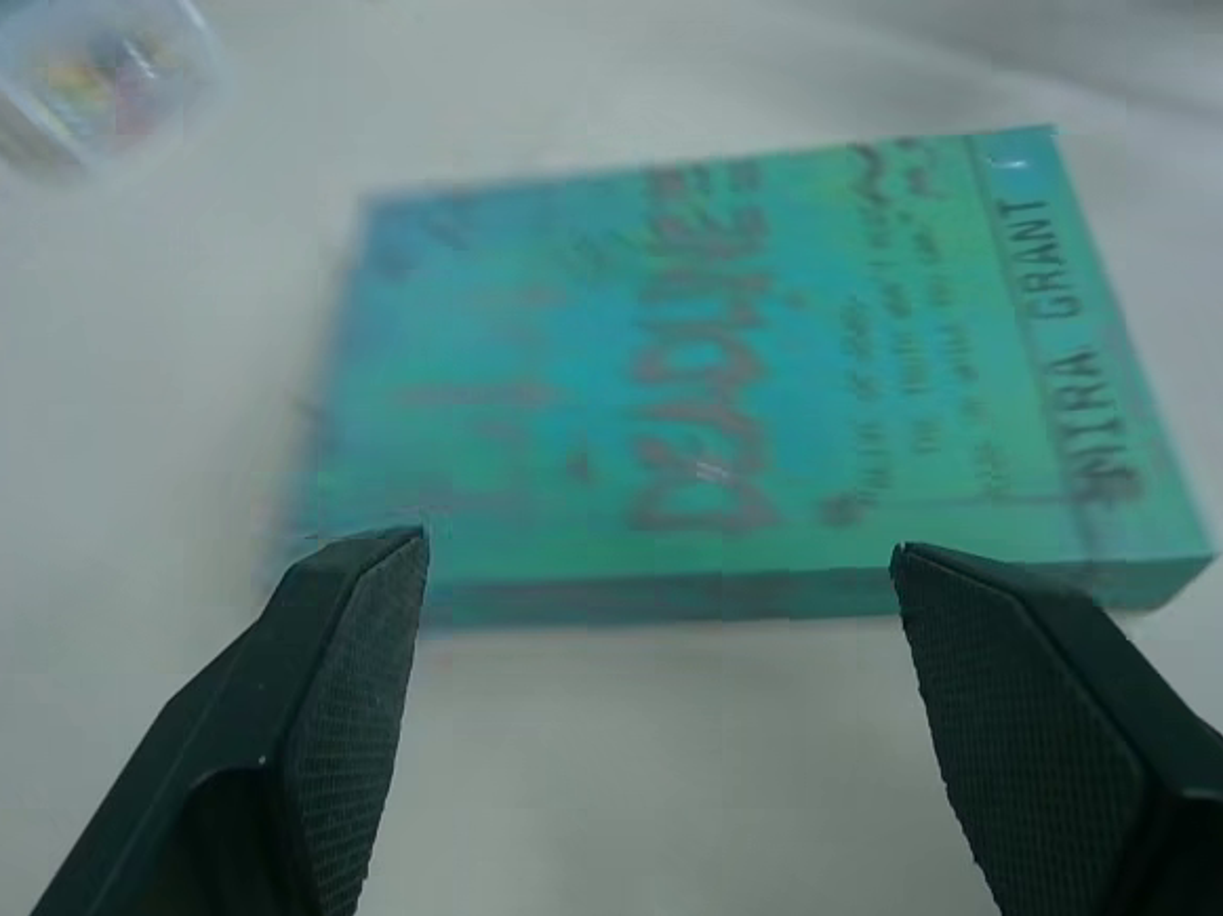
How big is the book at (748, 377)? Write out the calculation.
Physical size ≈ 23.7 cm
Endpoints: (323, 389), (1139, 366)
Apparent size = √((1139 - 323)² + (389 - 366)²) = 816 px
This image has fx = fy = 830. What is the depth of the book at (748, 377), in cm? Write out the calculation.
Distance = focal length · physical size / apparent size = 830 · 23.7 / 816 = 24.1 cm
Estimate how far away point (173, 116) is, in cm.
42.1
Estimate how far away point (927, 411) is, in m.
0.223
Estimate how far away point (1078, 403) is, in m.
0.215
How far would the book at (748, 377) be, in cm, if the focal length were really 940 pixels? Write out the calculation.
Distance = focal length · physical size / apparent size = 940 · 23.7 / 816 = 27.3 cm
